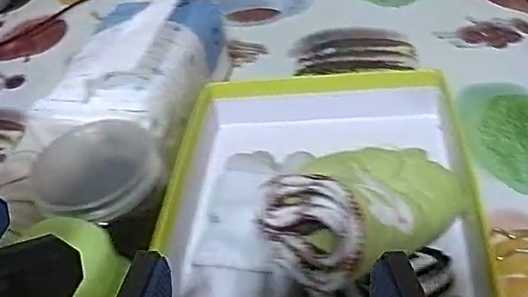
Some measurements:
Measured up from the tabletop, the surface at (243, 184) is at 46mm.
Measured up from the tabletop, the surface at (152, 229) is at 31mm.
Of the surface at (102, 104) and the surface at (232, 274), the surface at (102, 104) is higher.
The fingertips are 119mm off the tabletop.
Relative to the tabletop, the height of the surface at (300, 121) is 0mm.
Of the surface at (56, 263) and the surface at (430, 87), the surface at (430, 87) is lower.
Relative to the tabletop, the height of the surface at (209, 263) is 30mm.
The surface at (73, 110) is 61mm above the tabletop.
